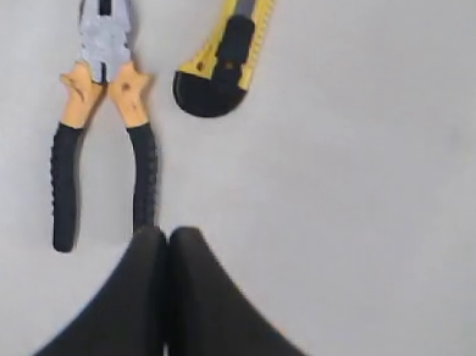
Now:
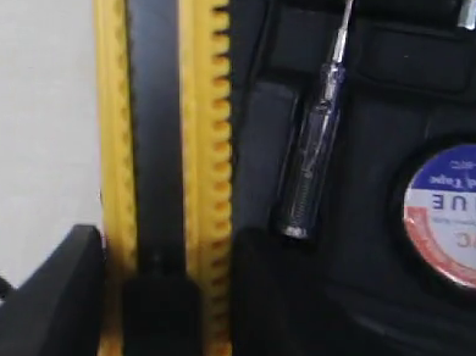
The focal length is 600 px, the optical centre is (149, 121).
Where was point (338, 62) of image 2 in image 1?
out of view
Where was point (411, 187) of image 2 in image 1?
out of view
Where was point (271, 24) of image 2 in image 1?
out of view
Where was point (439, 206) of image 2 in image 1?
out of view
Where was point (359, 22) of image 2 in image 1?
out of view
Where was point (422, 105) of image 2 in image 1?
out of view
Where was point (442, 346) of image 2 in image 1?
out of view
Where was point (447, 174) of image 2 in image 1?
out of view
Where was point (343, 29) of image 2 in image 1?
out of view
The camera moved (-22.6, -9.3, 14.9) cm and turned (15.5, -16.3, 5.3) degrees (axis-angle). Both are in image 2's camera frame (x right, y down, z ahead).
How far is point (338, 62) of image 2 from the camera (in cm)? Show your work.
Match in image 1: out of view, so can't triangulate
Estimated depth ≈ 23.9 cm
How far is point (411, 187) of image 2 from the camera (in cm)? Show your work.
Match in image 1: out of view, so can't triangulate
Estimated depth ≈ 21.6 cm
